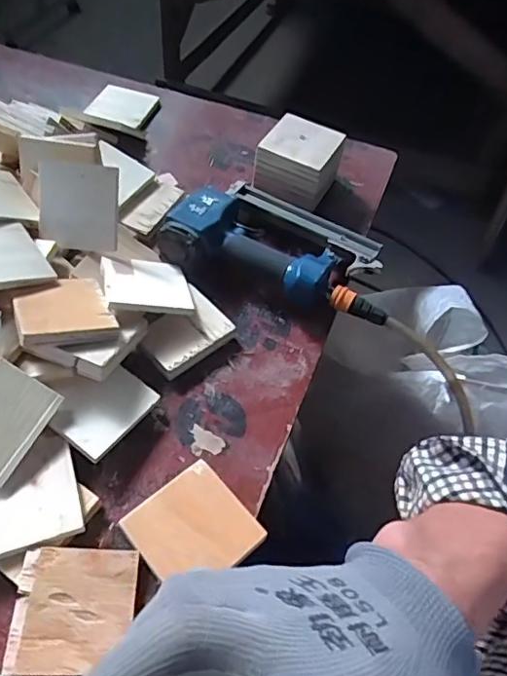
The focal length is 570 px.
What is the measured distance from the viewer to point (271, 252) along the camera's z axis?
2.131ft

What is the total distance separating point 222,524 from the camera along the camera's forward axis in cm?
49.2

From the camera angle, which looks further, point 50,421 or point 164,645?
point 50,421

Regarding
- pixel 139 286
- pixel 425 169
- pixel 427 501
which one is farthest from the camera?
pixel 425 169

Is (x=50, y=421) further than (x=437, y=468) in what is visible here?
Yes

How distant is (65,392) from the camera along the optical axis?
0.524 meters

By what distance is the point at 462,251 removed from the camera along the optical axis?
1926 millimetres

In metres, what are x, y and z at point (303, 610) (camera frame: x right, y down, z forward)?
(0.019, 0.105, 0.227)

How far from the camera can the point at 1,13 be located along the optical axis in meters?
1.758

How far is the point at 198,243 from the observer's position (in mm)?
625

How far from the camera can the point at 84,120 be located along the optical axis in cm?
73.1

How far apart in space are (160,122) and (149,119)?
0.94 inches

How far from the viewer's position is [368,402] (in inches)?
32.45

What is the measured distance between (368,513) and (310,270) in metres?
0.398

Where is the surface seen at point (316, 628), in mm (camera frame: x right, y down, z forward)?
(24, 109, 219)

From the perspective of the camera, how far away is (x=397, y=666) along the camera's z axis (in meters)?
0.219

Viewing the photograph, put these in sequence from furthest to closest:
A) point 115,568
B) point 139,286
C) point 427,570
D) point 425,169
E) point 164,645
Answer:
point 425,169 > point 139,286 > point 115,568 > point 427,570 > point 164,645

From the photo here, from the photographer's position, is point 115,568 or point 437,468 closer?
point 437,468

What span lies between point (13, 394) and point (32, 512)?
10.1 centimetres

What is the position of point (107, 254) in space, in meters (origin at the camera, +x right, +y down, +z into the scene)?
(-0.159, -0.091, 0.616)

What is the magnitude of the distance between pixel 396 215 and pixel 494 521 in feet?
5.129

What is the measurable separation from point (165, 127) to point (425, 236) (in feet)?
4.172

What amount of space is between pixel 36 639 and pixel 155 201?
47.9 cm
